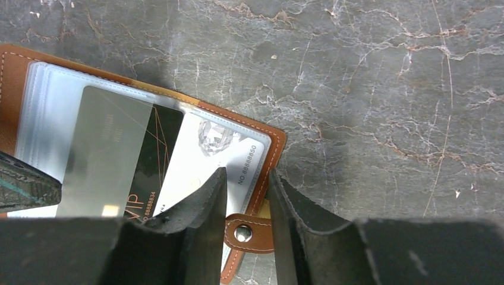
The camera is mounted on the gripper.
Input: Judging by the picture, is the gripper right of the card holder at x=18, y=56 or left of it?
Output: right
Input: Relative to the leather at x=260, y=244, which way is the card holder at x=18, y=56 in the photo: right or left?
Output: left
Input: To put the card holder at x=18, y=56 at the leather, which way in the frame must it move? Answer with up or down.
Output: down
